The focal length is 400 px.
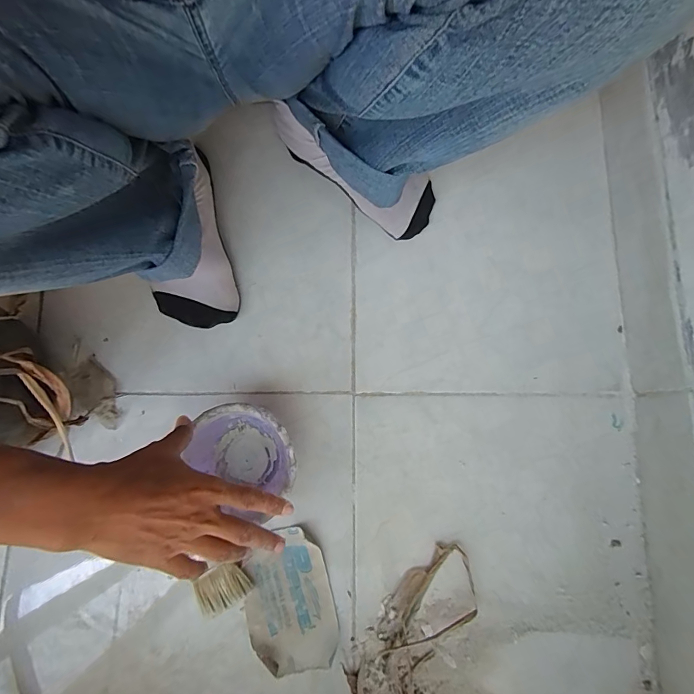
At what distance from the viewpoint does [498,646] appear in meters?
0.433

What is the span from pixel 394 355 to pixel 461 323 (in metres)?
0.092

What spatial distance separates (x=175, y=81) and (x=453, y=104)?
0.227m

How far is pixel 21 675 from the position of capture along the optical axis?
1.510 feet

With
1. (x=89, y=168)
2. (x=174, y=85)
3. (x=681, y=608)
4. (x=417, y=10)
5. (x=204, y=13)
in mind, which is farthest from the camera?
(x=681, y=608)

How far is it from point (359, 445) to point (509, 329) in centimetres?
23.3

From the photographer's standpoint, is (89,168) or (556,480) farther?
(556,480)

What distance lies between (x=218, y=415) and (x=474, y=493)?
11.94 inches

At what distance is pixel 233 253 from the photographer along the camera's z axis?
1.680 ft

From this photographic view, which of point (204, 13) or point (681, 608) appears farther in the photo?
point (681, 608)

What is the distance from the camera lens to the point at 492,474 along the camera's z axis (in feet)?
1.525

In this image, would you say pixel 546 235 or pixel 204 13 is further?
pixel 546 235

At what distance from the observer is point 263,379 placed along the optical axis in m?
0.490

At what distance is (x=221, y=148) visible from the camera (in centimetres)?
51.1

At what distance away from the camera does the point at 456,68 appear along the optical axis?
211 millimetres

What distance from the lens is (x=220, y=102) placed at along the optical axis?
385 mm

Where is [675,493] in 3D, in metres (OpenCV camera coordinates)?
(0.339, 0.151, 0.413)

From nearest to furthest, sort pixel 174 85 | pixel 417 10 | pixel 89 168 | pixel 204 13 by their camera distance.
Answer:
1. pixel 417 10
2. pixel 89 168
3. pixel 204 13
4. pixel 174 85

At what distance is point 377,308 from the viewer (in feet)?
1.651

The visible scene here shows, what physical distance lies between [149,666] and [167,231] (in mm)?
464

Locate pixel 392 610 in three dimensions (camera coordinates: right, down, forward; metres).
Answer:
(0.050, 0.289, 0.439)

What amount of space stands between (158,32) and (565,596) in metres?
0.642

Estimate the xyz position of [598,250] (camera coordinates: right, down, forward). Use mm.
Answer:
(323, -124, 514)
